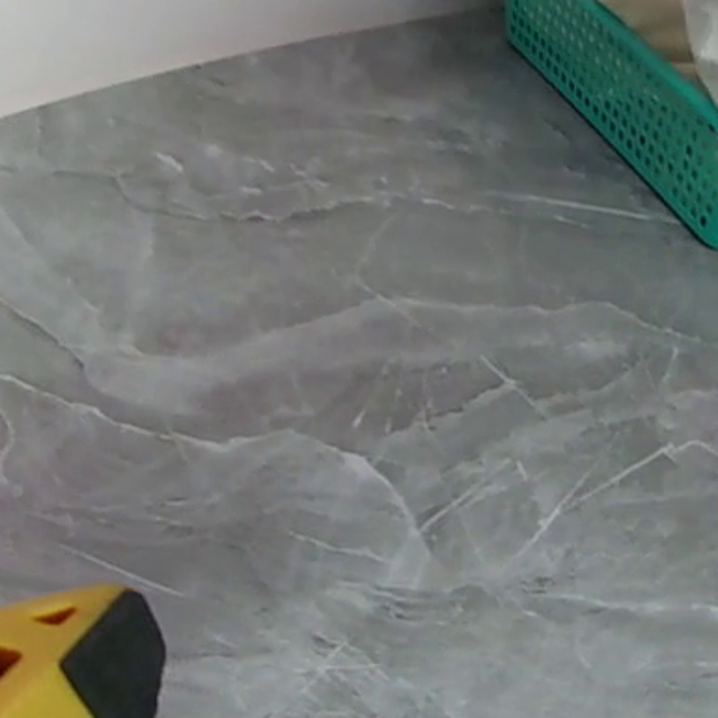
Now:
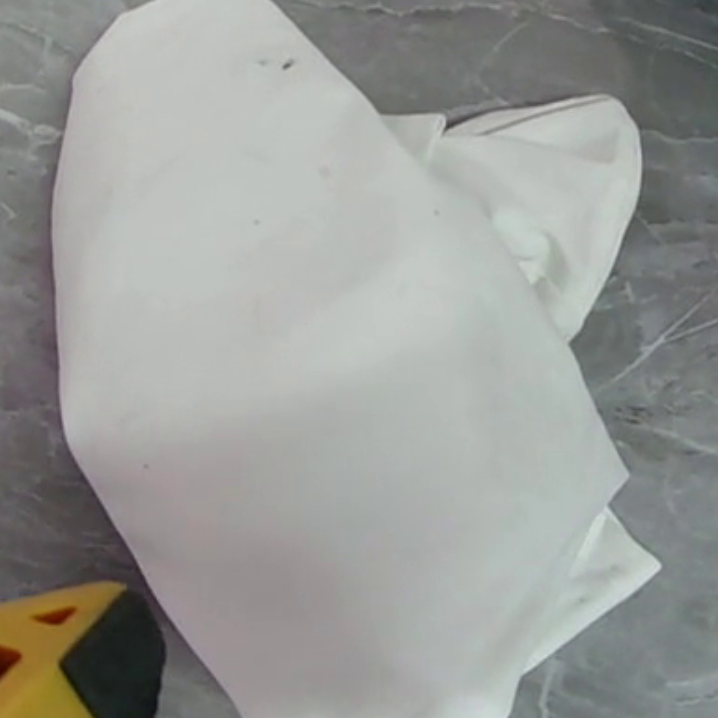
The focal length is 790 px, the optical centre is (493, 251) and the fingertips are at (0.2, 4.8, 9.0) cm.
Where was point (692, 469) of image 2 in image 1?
[601, 625]
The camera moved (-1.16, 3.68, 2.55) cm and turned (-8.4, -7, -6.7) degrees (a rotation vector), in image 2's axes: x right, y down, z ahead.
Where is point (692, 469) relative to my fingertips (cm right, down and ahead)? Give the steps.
In image 1: (601, 625)
Lens distortion: too large to triangulate
Depth ≈ 32.0 cm
Right of the camera ≈ 8.6 cm
Down from the camera ≈ 9.3 cm
From the fingertips = (right, down, depth) - fingertips = (8.6, 9.3, 32.0) - (0.2, 4.8, 9.0) = (8.4, 4.5, 23.0) cm
Between the fingers? no
